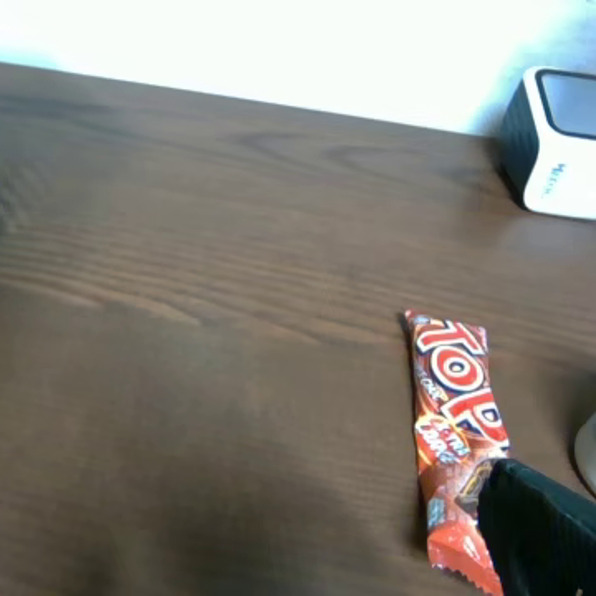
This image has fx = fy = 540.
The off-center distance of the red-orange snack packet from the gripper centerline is 12 centimetres right.
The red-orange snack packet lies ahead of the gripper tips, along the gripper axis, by 14 centimetres.
